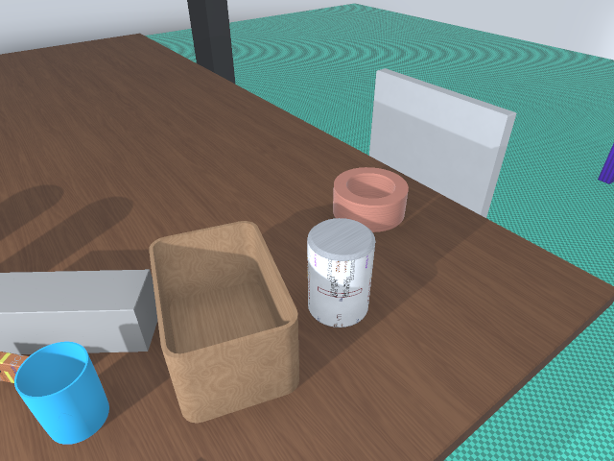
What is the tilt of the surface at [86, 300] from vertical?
90 degrees

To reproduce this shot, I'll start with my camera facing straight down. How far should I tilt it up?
53 degrees

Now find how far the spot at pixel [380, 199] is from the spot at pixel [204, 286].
11.1 inches

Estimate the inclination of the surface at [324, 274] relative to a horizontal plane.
90 degrees

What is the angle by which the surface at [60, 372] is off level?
89 degrees

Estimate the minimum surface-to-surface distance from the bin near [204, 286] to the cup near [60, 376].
2.6 inches

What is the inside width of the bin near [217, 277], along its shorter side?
4.5 inches

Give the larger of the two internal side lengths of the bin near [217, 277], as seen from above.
6.6 inches

